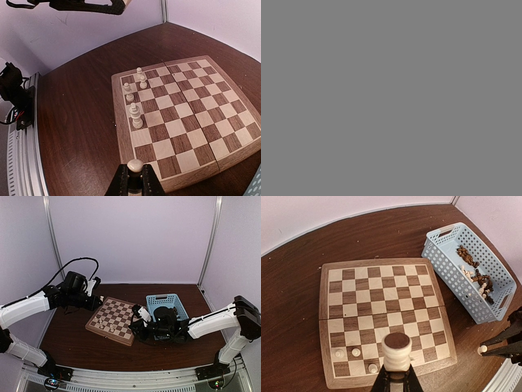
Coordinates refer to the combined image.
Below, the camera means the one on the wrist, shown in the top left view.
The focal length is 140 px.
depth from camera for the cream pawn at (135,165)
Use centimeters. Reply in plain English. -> It's roughly 8.4 cm from the lens.
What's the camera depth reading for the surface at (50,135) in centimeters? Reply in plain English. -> It's about 28.3 cm away.
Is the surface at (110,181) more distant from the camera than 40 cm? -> no
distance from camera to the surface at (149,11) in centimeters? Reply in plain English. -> Maybe 63.8 cm.
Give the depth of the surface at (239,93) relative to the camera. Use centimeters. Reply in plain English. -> The depth is 24.4 cm.
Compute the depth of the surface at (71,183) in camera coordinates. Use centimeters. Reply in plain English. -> Roughly 20.2 cm.
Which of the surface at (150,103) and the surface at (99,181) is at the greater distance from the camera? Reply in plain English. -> It's the surface at (150,103).
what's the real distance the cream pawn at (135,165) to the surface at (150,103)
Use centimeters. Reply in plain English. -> Somewhere around 19.3 cm.
